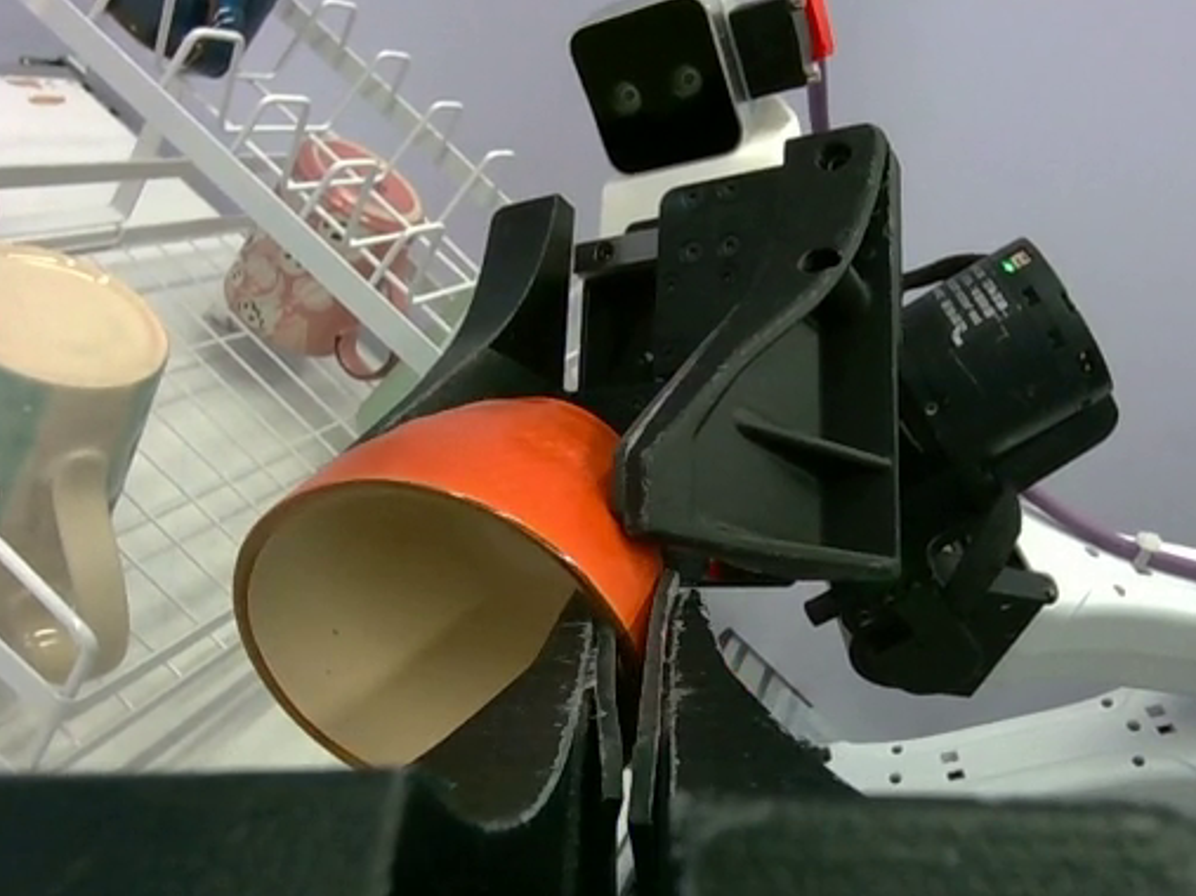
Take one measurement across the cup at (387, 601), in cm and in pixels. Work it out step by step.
Actual span ~ 5.5 cm
Edges: (256, 665), (606, 495)
Span in the image = sqrt((606 - 256)**2 + (665 - 495)**2) = 389 px
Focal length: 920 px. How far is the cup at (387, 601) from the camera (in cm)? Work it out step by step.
Depth = focal length * actual span / span in the image = 920 * 5.5 / 389 = 13.0 cm
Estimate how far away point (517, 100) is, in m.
0.68
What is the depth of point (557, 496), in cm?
13.0
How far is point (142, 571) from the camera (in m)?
0.48
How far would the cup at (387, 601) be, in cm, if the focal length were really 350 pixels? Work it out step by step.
Depth = focal length * actual span / span in the image = 350 * 5.5 / 389 = 4.9 cm
